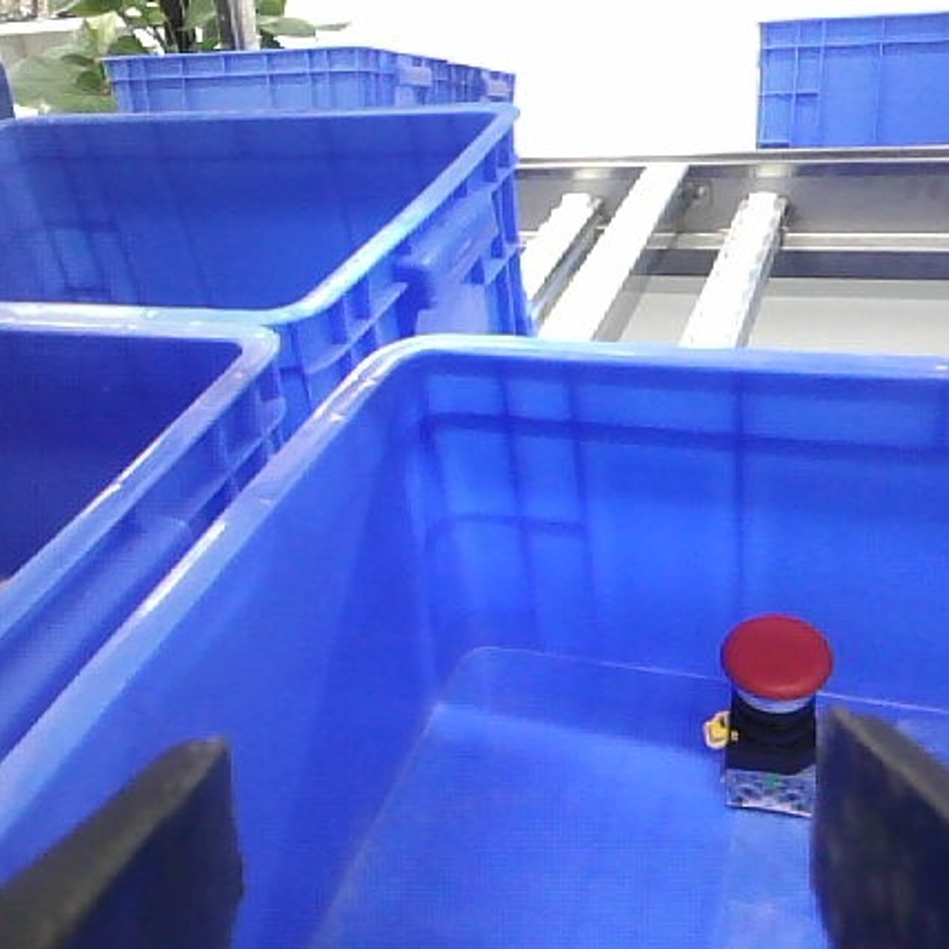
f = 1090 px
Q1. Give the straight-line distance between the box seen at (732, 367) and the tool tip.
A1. It measures 28.4 centimeters.

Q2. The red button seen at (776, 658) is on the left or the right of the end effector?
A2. Right, that's it.

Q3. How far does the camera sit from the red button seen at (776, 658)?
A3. About 37.5 centimeters from the camera.

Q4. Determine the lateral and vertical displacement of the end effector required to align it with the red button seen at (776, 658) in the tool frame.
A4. The gripper should go 9.2 centimeters right and 10.9 centimeters down.

